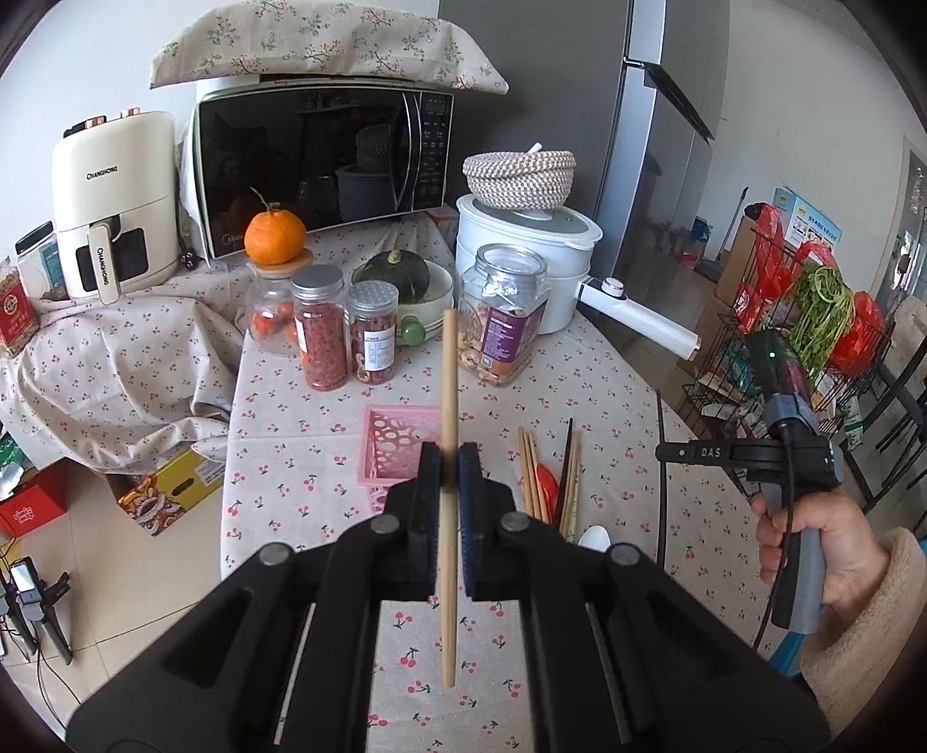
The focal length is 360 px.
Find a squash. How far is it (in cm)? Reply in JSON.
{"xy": [400, 267], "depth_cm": 48.0}
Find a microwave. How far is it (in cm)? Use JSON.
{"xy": [339, 153], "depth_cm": 47.5}
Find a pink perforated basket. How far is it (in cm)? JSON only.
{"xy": [394, 432], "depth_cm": 30.7}
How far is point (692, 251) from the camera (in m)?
2.026
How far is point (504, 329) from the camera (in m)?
0.414
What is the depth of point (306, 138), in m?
0.422
